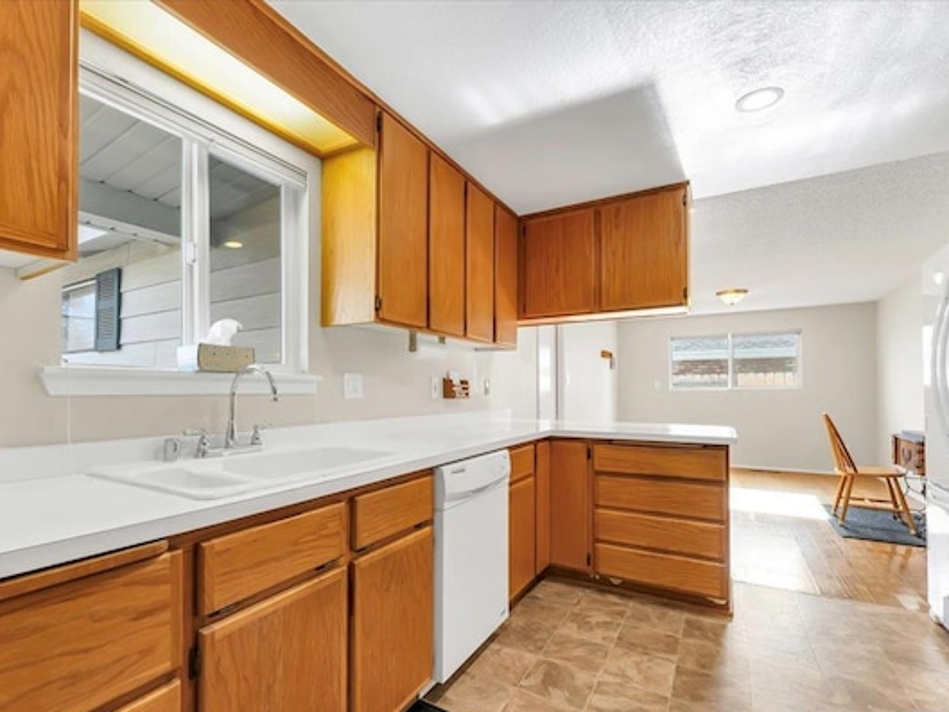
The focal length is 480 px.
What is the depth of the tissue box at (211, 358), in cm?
153.8
